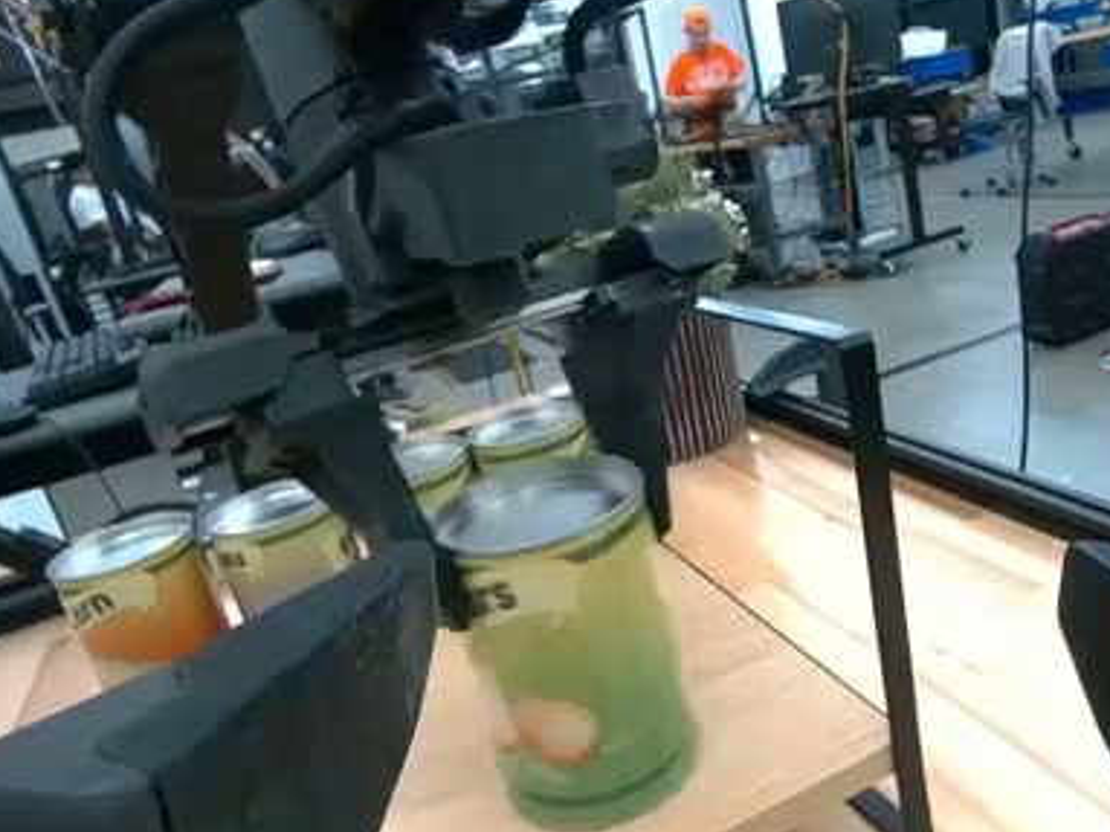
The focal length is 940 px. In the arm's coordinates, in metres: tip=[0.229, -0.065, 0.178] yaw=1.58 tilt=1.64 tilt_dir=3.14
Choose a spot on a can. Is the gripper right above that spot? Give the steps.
Can: at (575, 647)
Spot straight below the gripper: below the image
Offset right in the image: about -0.057 m
Offset up in the image: about 0.147 m
Image right, in the arm's axes = (cos(yaw), sin(yaw)) = (cos(1.58), sin(1.58)) = (-0.009, 1.000)
Image up, in the arm's axes = (-sin(yaw), cos(yaw)) = (-1.000, -0.009)
Move = offset right * image right + offset up * image up = -0.057 * (-0.009, 1.000) + 0.147 * (-1.000, -0.009) = (-0.146, -0.058) m
Goal = tip + move = (0.229, -0.065) + (-0.146, -0.058) = (0.083, -0.123) m
Distance to move = sqrt((-0.146)^2 + (-0.058)^2) = 0.157 m
Lined up (within 0.02 m)? 0.157 >= 0.02, so no
